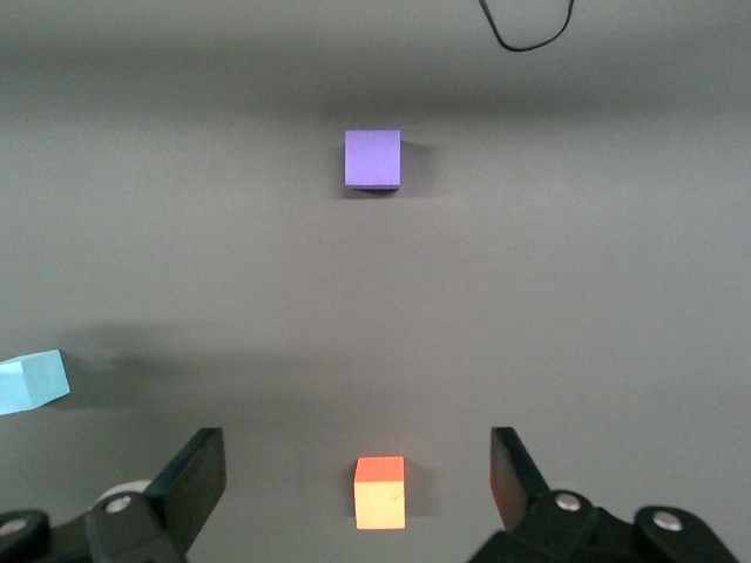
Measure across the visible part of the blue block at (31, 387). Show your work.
Real size ~ 6.7 cm
Opposite edges: (25, 355), (36, 407)
Size in the image = sqrt((36 - 25)**2 + (407 - 355)**2) = 53 px
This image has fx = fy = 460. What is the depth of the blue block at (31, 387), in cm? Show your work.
Depth = focal length * real size / size in the image = 460 * 6.7 / 53 = 58.2 cm
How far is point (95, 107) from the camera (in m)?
0.571
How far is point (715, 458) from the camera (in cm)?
59.2
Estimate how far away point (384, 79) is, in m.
0.553
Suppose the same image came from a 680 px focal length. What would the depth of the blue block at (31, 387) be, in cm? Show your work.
Depth = focal length * real size / size in the image = 680 * 6.7 / 53 = 86.0 cm
